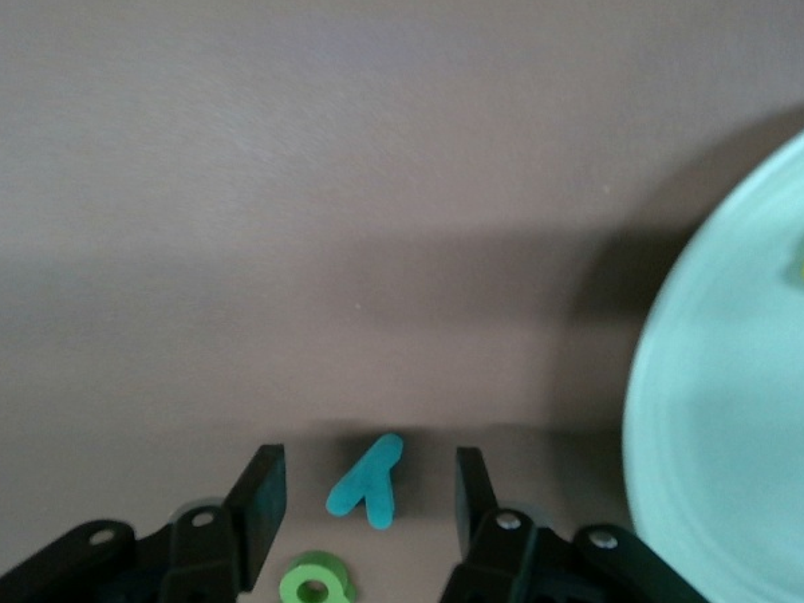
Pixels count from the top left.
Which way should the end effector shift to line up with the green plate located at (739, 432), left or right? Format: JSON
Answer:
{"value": "right"}
